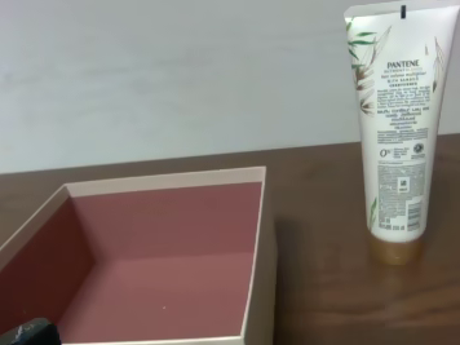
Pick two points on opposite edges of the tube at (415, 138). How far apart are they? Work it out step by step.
Real size ≈ 18.0 cm
Edge pixels: (403, 2), (424, 230)
Size in the image = sqrt((424 - 403)^2 + (230 - 2)^2) = 229 px
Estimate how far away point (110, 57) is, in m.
0.575
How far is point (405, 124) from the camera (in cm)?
30.9
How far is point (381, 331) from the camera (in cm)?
30.8
